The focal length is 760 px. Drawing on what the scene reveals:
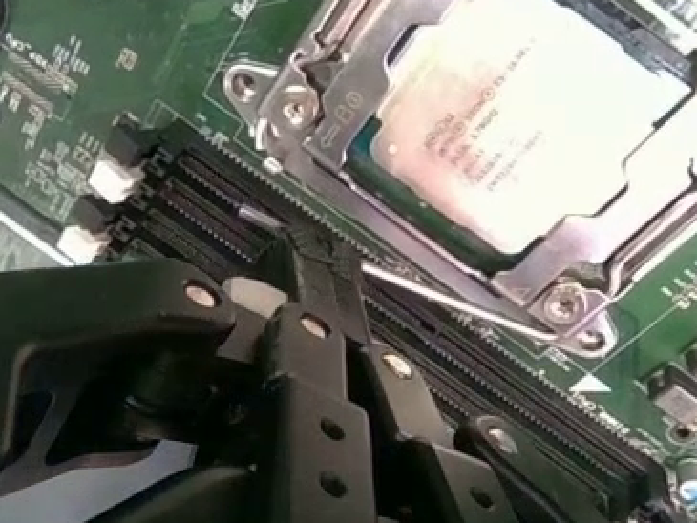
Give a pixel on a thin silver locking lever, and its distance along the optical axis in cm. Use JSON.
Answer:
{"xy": [451, 306], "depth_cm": 17.6}

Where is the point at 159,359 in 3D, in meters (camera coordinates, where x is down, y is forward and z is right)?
(0.014, 0.102, -0.026)

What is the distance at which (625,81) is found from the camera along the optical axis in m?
0.14

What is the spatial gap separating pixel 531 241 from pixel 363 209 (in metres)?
0.04

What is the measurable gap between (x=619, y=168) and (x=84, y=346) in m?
0.10

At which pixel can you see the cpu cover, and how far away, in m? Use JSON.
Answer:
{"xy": [365, 4], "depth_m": 0.145}

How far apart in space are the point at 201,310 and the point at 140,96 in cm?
8.1

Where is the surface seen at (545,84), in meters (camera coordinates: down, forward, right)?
(-0.031, 0.144, 0.035)

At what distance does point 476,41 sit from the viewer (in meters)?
0.14

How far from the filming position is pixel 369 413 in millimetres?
114

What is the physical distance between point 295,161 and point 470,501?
94mm

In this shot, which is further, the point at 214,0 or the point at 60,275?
the point at 214,0

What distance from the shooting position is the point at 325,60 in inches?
6.01

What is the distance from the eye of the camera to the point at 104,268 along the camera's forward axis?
102 millimetres

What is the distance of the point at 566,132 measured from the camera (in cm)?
14.7

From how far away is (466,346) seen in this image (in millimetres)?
181

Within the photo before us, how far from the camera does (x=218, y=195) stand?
17.4 cm

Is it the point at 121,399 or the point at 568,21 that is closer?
the point at 121,399

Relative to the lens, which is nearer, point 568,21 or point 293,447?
point 293,447
